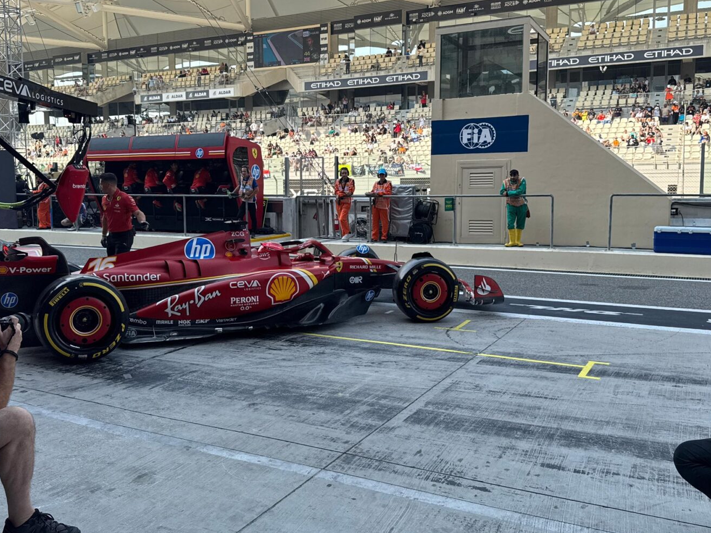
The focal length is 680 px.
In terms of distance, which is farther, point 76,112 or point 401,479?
point 76,112

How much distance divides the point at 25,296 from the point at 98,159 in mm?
15175

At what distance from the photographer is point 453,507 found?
11.5ft

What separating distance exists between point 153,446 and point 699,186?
576 inches

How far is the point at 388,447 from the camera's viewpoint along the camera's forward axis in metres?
4.26

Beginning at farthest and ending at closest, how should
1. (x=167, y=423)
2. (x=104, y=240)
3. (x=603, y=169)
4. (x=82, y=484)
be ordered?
(x=603, y=169), (x=104, y=240), (x=167, y=423), (x=82, y=484)

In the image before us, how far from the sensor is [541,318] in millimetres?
8316

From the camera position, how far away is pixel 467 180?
15018 mm

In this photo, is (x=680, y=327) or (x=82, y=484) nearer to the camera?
(x=82, y=484)

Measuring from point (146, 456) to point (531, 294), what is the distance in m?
7.18

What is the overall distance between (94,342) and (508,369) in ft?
12.1

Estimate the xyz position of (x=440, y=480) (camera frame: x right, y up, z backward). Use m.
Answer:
(0.47, -1.20, -3.82)

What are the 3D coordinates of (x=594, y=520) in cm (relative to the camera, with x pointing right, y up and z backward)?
(118, -126, -341)

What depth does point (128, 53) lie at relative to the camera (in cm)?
5256

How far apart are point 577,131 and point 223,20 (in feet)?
134

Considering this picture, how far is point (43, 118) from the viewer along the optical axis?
2389 inches

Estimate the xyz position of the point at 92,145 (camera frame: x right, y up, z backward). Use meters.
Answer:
(-8.08, 3.72, -20.50)

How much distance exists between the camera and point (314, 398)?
5.19m

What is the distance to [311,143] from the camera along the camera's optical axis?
123ft

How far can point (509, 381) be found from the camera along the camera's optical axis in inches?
223

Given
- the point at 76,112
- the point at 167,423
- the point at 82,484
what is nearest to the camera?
the point at 82,484

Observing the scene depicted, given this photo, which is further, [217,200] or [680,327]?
[217,200]

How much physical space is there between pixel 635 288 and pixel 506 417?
6753mm
